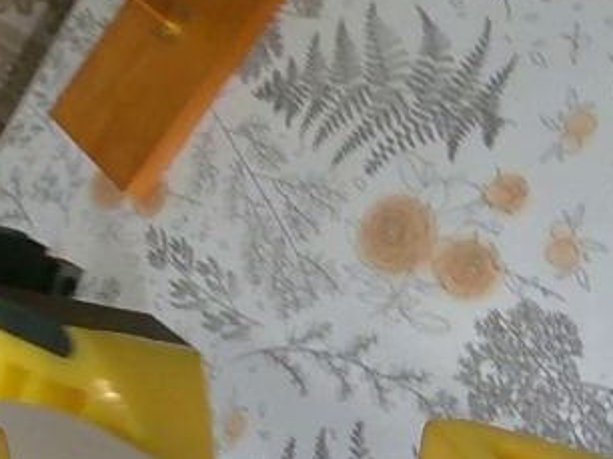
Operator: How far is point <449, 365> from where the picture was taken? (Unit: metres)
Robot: 0.369
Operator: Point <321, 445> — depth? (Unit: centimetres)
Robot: 38.9
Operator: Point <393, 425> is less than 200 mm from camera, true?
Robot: no
